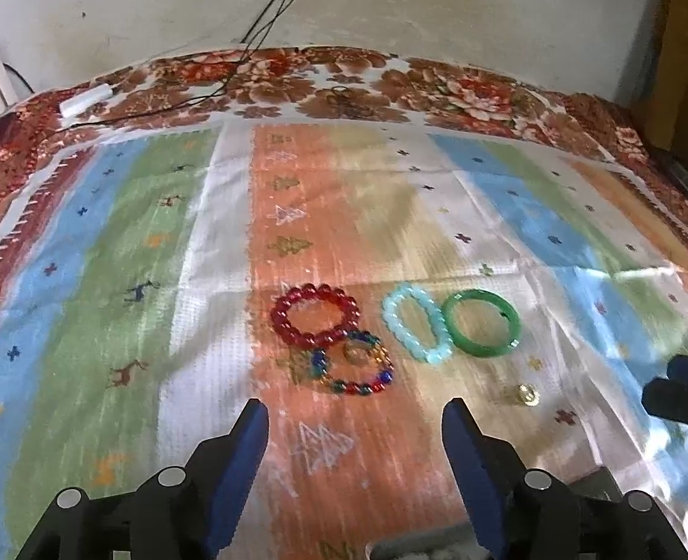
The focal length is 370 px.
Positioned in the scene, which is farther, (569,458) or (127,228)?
(127,228)

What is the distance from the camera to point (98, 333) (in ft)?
0.862

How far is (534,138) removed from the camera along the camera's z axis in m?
0.790

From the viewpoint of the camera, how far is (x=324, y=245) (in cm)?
37.5

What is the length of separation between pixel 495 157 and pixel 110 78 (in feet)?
3.162

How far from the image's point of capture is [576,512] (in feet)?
0.180

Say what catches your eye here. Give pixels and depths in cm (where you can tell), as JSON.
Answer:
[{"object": "bed", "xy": [46, 292], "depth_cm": 28.9}, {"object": "red bead bracelet", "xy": [315, 317]}, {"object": "multicolour bead bracelet", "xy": [354, 367]}]

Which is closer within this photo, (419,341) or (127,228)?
(419,341)

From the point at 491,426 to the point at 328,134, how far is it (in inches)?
20.49

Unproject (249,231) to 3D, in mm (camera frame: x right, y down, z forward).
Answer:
(-100, -52, 383)

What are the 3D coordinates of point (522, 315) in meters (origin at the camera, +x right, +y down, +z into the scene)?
(0.172, 0.031, 0.327)

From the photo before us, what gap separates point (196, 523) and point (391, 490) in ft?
0.563

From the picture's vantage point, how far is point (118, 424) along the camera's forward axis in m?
0.206

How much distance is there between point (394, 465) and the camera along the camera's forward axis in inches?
8.37

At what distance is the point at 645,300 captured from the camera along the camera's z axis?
0.372m

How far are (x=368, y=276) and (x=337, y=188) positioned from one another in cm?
16.7

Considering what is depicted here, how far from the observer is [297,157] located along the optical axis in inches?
20.43

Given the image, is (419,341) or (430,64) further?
(430,64)
